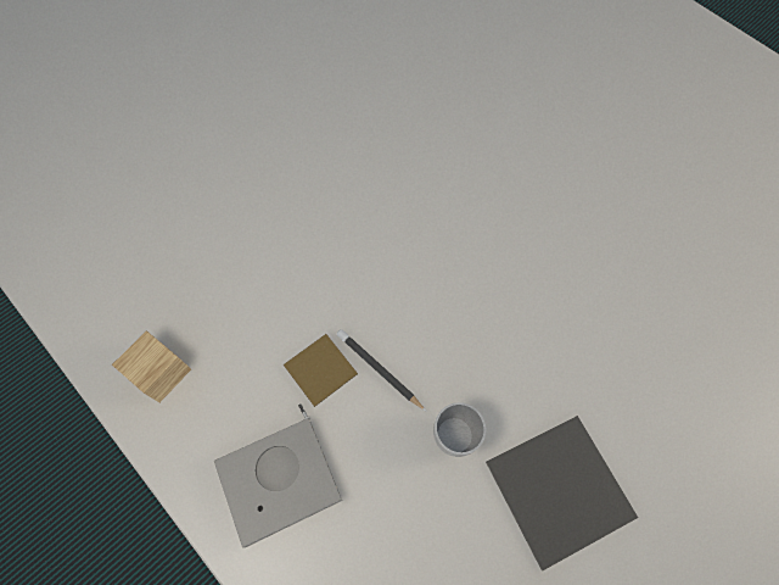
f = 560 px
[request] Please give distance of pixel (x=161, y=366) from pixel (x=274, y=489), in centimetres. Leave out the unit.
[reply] 16.1
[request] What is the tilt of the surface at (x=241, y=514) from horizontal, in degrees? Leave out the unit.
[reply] 0
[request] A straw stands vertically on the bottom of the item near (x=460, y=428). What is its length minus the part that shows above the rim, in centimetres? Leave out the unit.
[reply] 4.0
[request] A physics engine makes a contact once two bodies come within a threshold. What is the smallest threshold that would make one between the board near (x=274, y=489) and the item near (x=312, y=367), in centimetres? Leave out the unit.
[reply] 1.4
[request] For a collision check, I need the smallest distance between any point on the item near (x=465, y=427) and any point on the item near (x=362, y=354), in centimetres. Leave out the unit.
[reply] 1.8
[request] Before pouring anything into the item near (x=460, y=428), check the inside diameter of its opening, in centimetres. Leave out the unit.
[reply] 4.4
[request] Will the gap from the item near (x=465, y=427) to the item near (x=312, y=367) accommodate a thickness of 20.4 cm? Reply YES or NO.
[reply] NO
